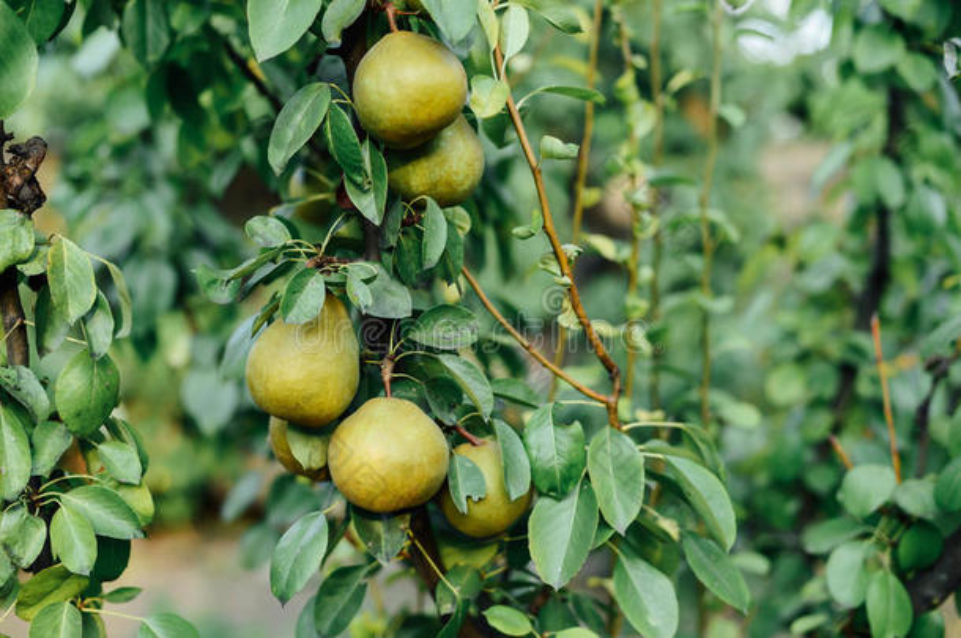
1. Give me the longest visible dimension of the green leaf @ (563, 534). Give it in cm. Round it. Spell it out.
seven centimetres
2. Confirm or deny: the green leaf @ (563, 534) is wider than 3 centimetres. (yes/no)
yes
3. Teleop here, how wide is the pear @ (306, 367) so I can set the jaws in cm? Round it. Spell it out.
seven centimetres
